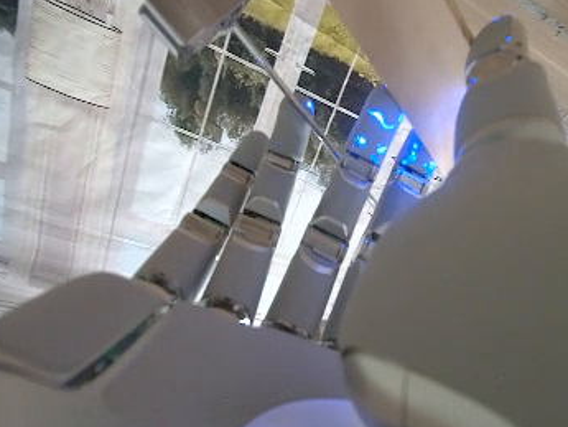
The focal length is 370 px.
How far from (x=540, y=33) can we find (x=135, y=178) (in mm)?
604

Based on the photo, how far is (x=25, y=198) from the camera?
654 mm

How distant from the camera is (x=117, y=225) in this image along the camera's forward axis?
0.680 metres

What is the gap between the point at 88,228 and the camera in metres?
0.679

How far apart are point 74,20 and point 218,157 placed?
256 millimetres

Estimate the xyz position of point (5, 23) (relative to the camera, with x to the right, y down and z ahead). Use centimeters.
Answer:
(-38.0, -23.9, 55.9)

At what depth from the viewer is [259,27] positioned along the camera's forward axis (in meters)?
0.575

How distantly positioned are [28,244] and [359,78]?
63.3cm

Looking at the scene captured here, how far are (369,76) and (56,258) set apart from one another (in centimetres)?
62.6

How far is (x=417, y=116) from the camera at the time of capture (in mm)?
131

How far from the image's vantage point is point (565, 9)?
30.9cm

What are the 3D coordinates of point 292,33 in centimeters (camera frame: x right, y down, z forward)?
(1.6, -25.2, 58.1)

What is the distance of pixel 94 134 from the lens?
24.41 inches

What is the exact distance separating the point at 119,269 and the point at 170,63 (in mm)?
360

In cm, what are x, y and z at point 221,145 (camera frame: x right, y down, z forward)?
(-10.2, -10.3, 63.6)

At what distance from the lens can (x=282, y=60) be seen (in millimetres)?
595

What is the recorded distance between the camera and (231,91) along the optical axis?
0.606 m

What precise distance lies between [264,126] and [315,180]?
126mm
